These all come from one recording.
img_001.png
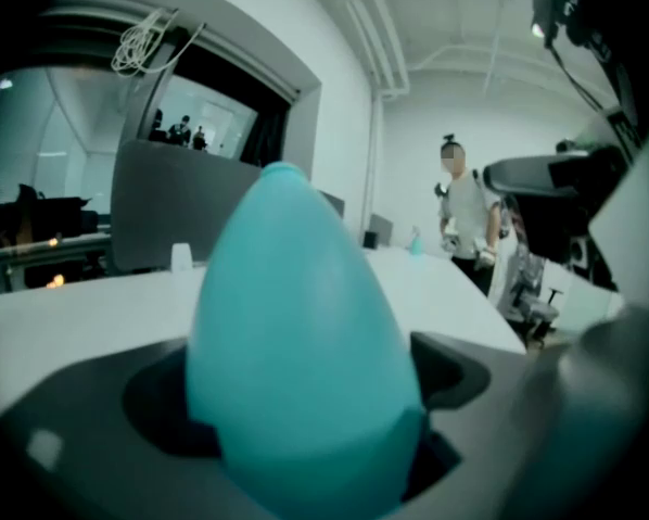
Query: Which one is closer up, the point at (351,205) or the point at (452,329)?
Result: point at (452,329)
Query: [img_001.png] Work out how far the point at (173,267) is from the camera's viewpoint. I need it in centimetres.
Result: 24.8
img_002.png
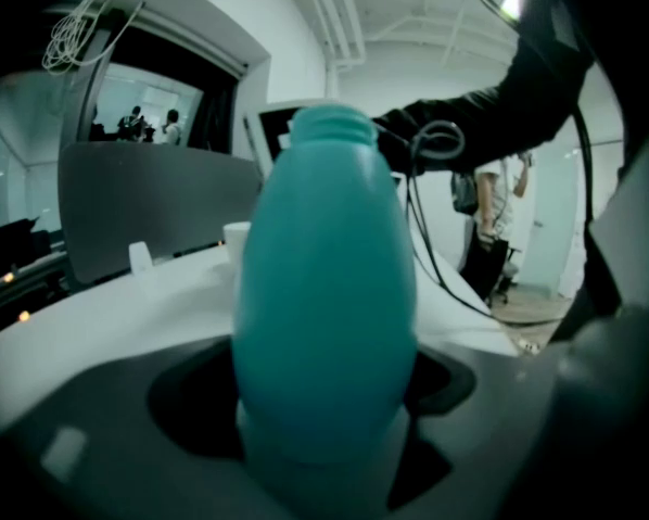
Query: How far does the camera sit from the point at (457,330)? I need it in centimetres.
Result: 14.6
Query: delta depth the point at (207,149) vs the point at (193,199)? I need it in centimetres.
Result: 43.5
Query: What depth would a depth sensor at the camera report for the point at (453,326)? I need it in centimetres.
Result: 15.3
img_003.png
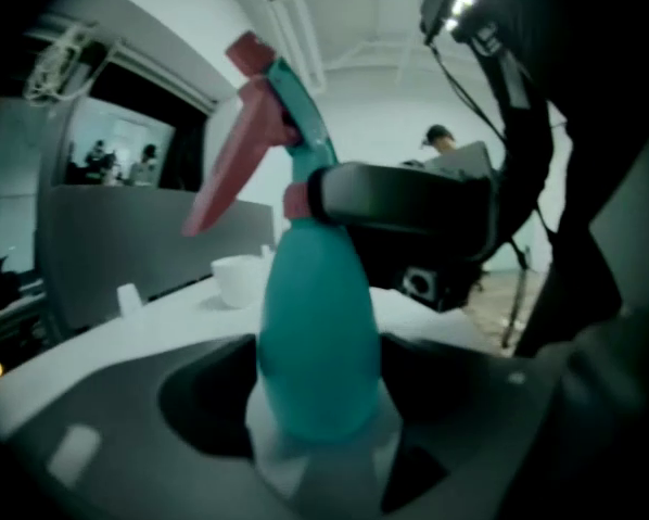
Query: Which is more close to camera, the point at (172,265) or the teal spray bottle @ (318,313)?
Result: teal spray bottle @ (318,313)
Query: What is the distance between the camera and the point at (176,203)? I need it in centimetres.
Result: 29.6
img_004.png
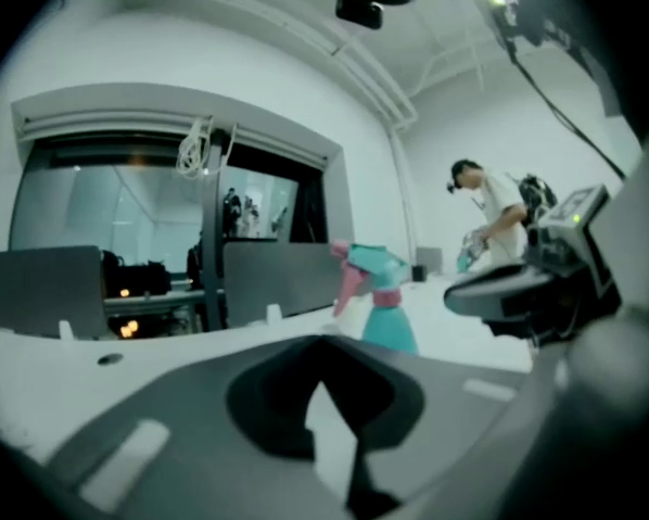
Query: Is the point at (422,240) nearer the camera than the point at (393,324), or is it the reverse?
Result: point at (393,324)
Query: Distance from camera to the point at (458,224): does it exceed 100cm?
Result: Yes.
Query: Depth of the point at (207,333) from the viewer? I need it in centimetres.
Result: 37.0
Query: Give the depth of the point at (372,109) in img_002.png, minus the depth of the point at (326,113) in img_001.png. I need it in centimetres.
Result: 48.8
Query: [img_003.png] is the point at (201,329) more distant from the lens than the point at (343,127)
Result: No.
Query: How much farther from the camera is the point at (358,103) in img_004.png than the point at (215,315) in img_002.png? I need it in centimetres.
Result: 127.6
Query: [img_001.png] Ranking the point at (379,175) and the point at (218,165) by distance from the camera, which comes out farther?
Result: point at (379,175)
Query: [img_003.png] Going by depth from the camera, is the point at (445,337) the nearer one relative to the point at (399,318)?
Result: Yes.
